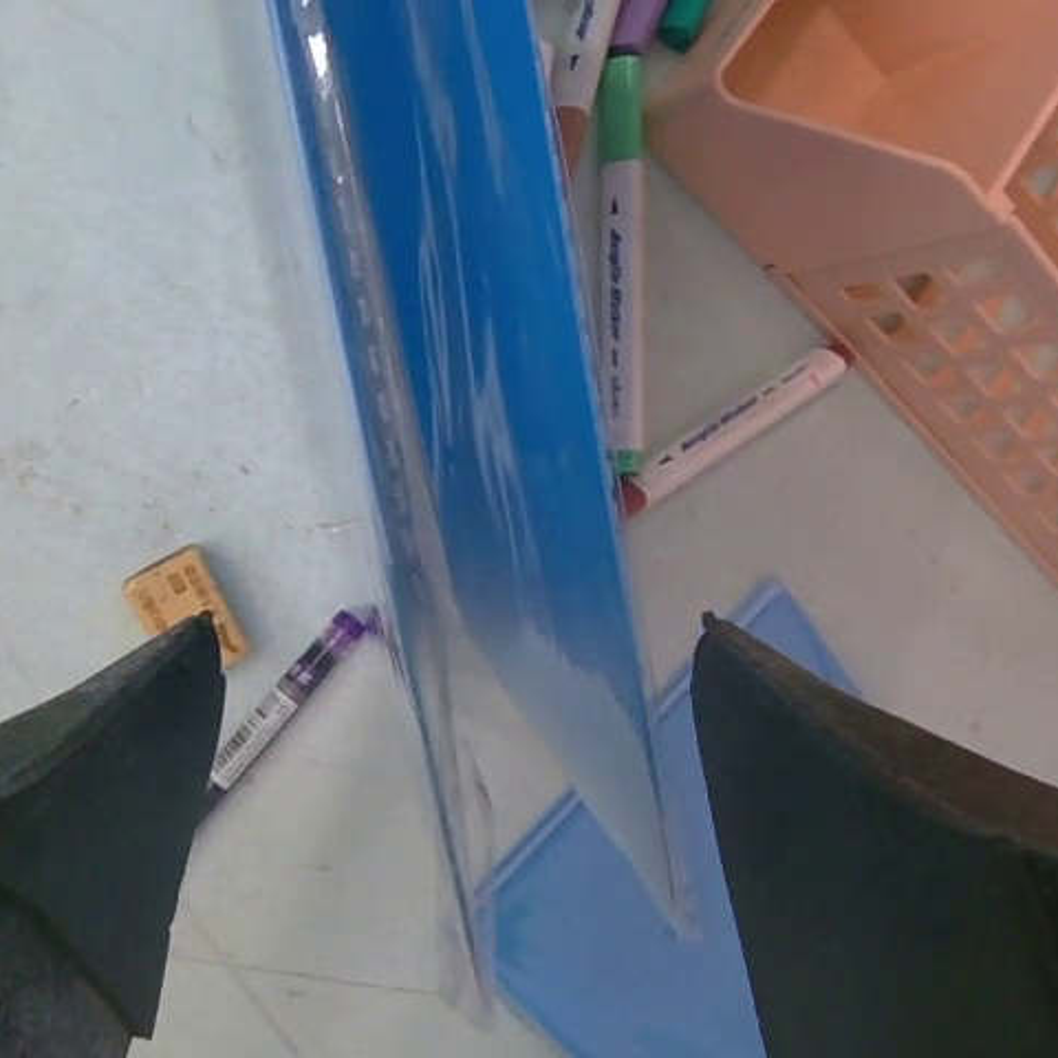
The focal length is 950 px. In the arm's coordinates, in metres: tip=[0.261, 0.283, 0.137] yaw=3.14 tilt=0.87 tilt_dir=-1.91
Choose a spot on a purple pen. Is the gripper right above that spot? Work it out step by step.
Purple pen: pixel (283, 695)
Spot straight below the gripper: (291, 553)
Gap right in the picture ~ -0.004 m
Gap up in the picture ~ -0.040 m
Picture right, in the arm's axes = (cos(yaw), sin(yaw)) = (cos(3.14), sin(3.14)) = (-1.000, 0.002)
Picture up, in the arm's axes = (-sin(yaw), cos(yaw)) = (-0.002, -1.000)
Move = gap right * picture right + gap up * picture up = -0.004 * (-1.000, 0.002) + (-0.040) * (-0.002, -1.000) = (0.004, 0.040) m
New position = tip + move = (0.261, 0.283) + (0.004, 0.040) = (0.265, 0.323) m
Distance to move = sqrt(0.004**2 + 0.040**2) = 0.040 m
Lined up (within 0.02 m)? 0.040 >= 0.02, so no
